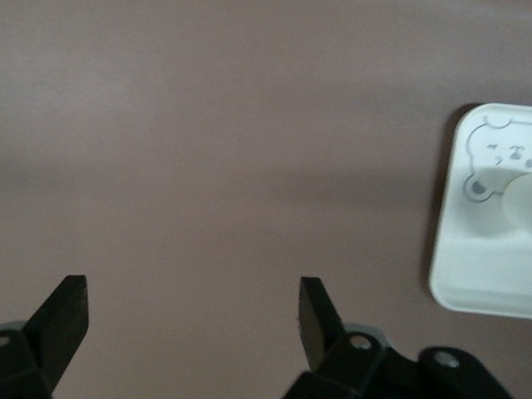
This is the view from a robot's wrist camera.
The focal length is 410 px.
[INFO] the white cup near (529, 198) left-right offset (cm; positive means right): 33
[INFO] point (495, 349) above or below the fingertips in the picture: below
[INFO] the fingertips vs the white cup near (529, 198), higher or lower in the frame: lower
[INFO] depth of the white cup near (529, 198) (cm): 42
